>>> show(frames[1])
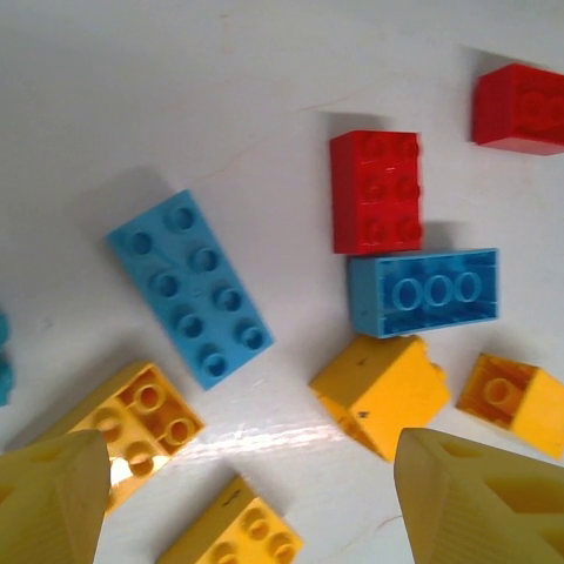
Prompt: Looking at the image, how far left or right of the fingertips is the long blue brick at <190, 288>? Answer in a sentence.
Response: In the left-right direction, the long blue brick at <190, 288> is displaced from the claw by 20 mm left.

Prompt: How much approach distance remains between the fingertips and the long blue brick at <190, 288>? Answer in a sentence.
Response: In the gripper's forward direction, the gap from the tips to the long blue brick at <190, 288> measures 70 mm.

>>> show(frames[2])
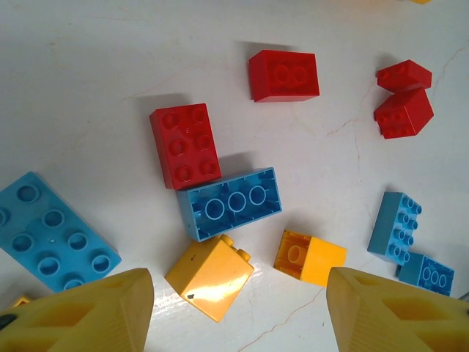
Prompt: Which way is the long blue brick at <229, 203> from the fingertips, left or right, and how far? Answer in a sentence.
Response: Seen from the wrist camera, the long blue brick at <229, 203> is offset from the fingertips by 6 mm left.

